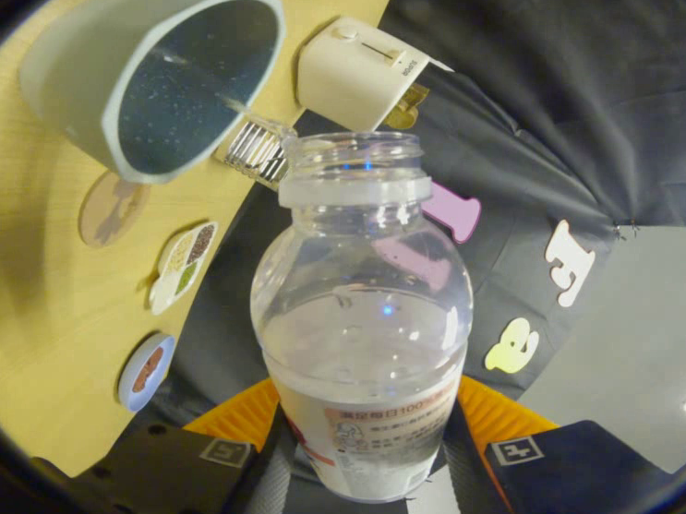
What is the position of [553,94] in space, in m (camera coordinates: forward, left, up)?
(0.626, -0.625, 0.574)

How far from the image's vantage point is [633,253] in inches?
39.20

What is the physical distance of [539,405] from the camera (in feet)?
3.37

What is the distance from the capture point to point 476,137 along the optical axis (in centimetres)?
84.5

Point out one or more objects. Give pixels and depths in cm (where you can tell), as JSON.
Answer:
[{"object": "bottle", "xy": [362, 314], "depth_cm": 7.6}, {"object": "round coaster", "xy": [114, 208]}, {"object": "grey cup", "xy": [148, 82]}, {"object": "white toaster", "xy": [355, 73], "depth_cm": 32.0}]

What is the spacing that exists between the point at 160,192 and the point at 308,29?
11.75 inches

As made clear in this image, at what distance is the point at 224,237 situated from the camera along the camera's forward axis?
729 mm

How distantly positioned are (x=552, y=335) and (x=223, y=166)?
1.34 metres

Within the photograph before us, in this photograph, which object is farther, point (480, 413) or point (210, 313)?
point (210, 313)

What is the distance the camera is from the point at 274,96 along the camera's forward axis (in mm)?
380

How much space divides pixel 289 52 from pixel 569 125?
946mm

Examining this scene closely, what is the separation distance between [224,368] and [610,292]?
161.9 centimetres

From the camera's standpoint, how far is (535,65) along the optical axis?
1.835 ft

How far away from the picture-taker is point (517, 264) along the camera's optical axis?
0.93 metres

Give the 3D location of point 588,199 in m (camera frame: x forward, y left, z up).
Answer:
(0.984, -1.065, 0.286)

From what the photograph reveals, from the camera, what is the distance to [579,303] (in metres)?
1.04

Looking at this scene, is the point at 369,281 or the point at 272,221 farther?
the point at 272,221

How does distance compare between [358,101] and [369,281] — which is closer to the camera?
[369,281]
